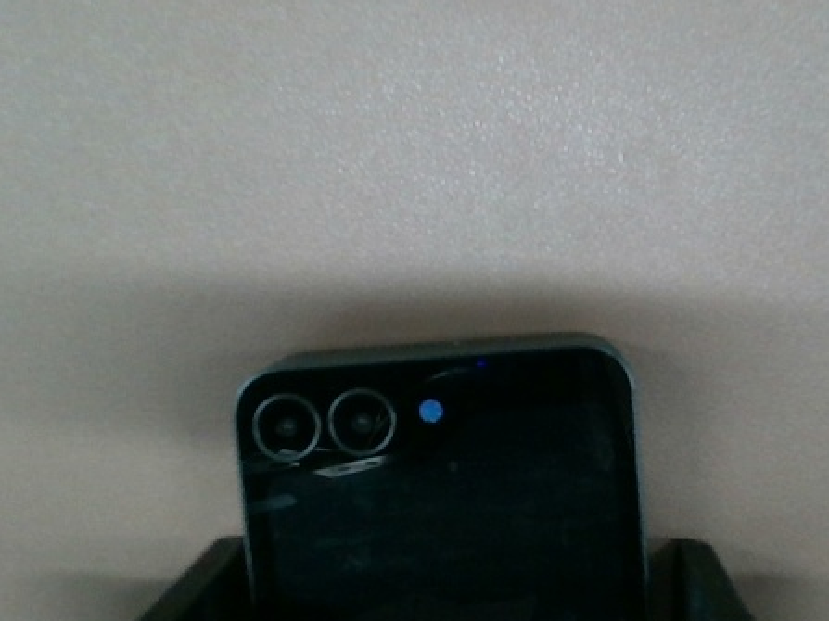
(1) How far are the gripper fingertips from the long slim black phone @ [444, 538]?
Solution: 4.4 cm
